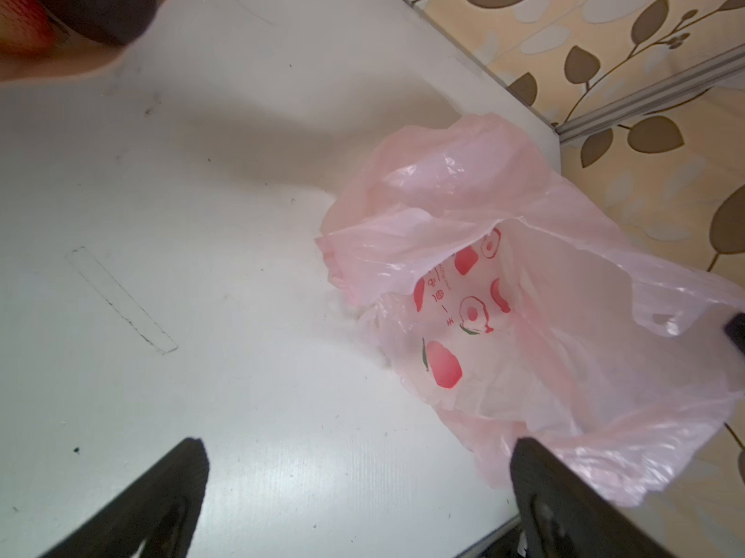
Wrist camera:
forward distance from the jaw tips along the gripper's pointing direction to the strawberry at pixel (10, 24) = 5.5in
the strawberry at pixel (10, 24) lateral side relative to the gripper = left
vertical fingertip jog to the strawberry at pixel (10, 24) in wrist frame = 5.0in up
